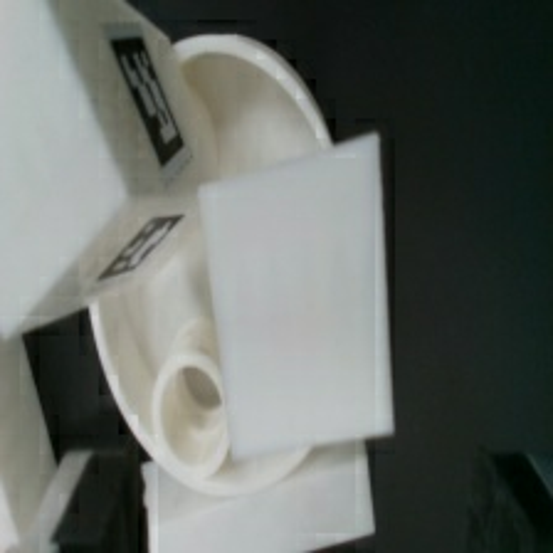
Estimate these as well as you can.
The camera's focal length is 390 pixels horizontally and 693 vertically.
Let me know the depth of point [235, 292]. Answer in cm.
7.8 centimetres.

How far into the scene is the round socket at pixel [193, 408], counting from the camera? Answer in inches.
7.1 inches.

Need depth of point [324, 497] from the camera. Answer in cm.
16.1 centimetres.

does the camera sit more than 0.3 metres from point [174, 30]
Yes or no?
No.

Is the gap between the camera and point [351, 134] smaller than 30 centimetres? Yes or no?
Yes.

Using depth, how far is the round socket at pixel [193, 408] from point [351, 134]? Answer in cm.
9.9 centimetres.

